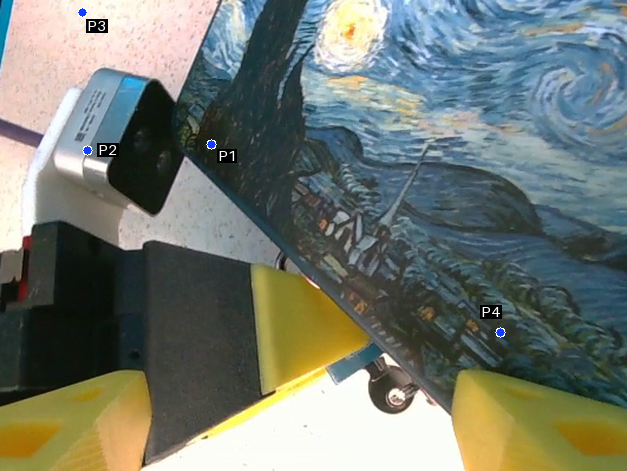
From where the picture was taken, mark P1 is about 6 inches away.
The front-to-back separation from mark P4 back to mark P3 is 12 inches.
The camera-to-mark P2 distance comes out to 6 inches.
